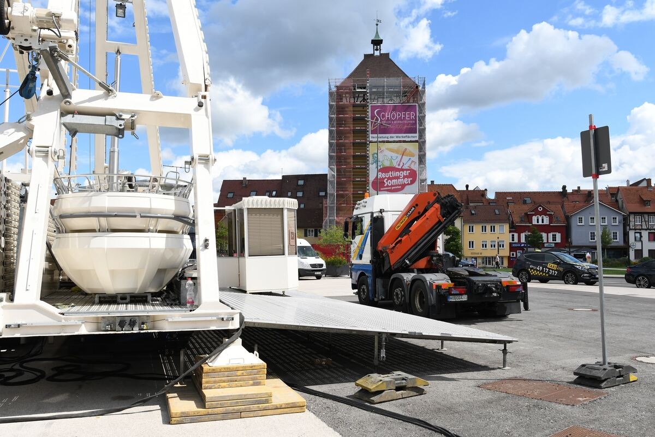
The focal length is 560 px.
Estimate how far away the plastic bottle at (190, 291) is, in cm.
660.9
